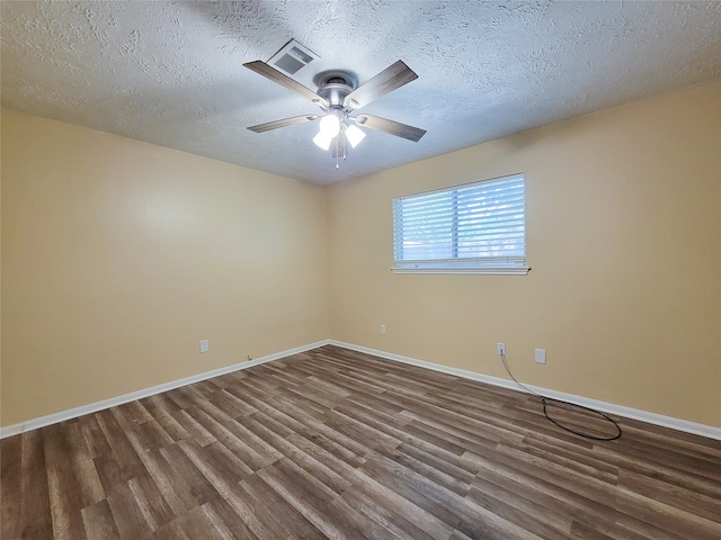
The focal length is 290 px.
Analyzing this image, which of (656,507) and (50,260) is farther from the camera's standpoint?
(50,260)

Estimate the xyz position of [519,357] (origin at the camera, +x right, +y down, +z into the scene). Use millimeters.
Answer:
(1507, 825, 2750)

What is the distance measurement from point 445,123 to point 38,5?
2.46 meters

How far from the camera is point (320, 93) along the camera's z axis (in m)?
1.85

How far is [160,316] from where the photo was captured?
289 cm

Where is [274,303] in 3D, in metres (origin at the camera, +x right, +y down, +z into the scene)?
(-1.14, 0.44, 3.83)

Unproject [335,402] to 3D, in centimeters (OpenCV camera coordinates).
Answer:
(-23, 118, 259)

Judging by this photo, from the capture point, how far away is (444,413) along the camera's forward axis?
2363 millimetres

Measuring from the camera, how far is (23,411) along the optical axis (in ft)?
7.21

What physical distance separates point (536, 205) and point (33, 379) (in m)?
4.38

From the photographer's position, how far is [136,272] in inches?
108

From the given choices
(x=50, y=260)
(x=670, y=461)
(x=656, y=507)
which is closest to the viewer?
(x=656, y=507)

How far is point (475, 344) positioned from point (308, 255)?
2518 mm

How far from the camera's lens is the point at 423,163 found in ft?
11.1

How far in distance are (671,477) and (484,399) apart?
1.15m

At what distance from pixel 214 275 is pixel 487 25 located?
3190 mm

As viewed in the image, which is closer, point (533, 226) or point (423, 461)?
point (423, 461)

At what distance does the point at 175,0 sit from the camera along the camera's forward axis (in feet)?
4.26

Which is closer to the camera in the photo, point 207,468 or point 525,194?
point 207,468

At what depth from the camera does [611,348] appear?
2.32m

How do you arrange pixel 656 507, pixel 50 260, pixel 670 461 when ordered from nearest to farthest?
pixel 656 507
pixel 670 461
pixel 50 260

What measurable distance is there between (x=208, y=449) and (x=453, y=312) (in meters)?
2.49

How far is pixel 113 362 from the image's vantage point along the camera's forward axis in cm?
260
